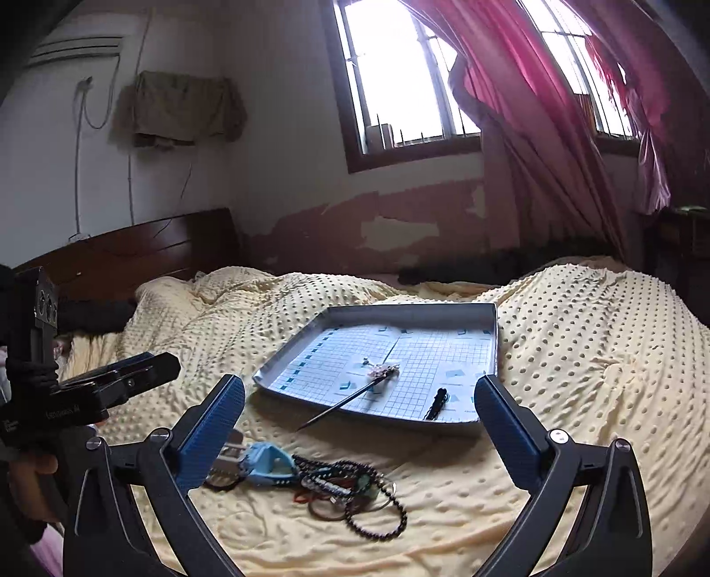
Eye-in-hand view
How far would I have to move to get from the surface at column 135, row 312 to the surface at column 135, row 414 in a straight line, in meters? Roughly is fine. 0.57
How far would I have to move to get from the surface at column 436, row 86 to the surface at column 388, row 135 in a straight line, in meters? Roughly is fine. 0.38
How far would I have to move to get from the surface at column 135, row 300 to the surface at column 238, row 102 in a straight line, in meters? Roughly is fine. 1.41
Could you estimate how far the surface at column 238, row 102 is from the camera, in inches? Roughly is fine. 53
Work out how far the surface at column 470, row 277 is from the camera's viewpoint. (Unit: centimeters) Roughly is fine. 106
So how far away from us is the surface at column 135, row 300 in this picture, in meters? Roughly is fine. 0.81
